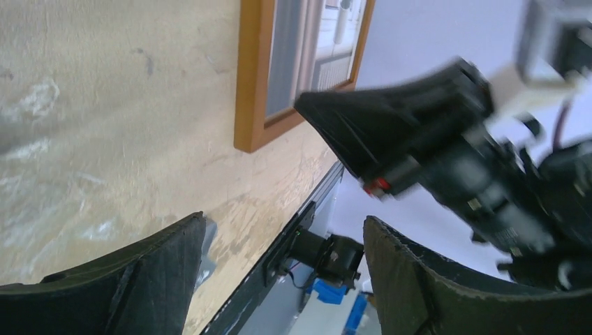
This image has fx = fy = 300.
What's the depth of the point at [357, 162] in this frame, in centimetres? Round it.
23
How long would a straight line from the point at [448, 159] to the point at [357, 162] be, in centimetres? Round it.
6
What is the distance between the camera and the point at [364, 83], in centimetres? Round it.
68
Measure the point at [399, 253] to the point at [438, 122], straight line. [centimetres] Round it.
11
